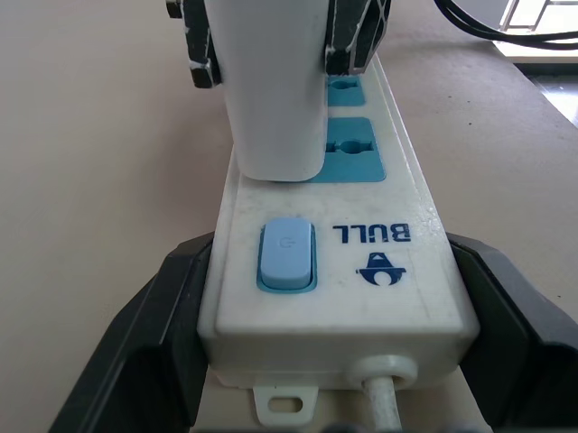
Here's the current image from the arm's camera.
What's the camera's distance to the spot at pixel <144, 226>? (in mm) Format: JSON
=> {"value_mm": 133}
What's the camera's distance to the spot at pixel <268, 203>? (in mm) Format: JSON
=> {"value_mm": 97}
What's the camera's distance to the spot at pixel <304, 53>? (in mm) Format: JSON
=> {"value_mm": 70}
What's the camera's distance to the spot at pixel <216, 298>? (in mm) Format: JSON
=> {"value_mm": 79}
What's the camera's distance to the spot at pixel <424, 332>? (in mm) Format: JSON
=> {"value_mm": 72}
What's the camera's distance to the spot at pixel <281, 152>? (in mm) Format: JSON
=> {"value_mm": 88}
